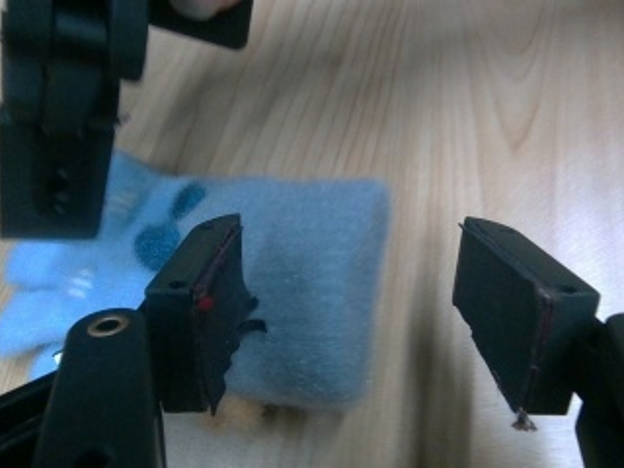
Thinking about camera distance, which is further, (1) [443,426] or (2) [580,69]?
(2) [580,69]

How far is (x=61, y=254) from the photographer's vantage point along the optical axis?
13.8 cm

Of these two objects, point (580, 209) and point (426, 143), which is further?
point (426, 143)

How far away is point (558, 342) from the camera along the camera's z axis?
0.070m

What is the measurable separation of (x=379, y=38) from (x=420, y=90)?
3.7cm

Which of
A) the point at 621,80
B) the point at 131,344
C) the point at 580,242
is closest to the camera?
the point at 131,344

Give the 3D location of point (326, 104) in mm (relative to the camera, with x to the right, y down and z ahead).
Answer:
(6, -52, 171)

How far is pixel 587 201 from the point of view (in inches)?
5.11

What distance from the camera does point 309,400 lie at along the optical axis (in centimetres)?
11.1

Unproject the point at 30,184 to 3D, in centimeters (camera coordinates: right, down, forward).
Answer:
(-6.4, -1.1, 9.6)

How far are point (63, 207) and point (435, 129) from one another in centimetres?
12.2

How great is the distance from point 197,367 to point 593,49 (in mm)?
177

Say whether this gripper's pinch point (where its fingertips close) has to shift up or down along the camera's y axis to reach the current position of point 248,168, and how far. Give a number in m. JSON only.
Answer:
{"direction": "up", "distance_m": 0.033}

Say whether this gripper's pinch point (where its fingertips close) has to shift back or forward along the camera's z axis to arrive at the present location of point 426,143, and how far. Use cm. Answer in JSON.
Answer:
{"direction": "forward", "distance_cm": 3.9}

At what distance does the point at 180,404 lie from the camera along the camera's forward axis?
7.3 cm

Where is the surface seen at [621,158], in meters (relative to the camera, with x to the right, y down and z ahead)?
(0.099, -0.024, 0.134)

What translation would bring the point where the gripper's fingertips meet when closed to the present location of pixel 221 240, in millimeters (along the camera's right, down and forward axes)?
(-28, -6, -28)

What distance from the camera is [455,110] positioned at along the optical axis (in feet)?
0.515

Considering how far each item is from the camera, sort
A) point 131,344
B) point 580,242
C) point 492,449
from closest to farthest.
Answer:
point 131,344 → point 492,449 → point 580,242

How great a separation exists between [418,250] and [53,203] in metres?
0.101

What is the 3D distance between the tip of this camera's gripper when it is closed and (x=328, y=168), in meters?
0.053

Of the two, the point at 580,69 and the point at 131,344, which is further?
the point at 580,69

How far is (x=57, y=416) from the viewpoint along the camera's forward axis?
5.0 centimetres

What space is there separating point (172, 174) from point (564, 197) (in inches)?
5.55

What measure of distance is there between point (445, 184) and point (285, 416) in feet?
0.292

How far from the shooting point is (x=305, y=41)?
0.192 m

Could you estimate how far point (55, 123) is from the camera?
0.091m
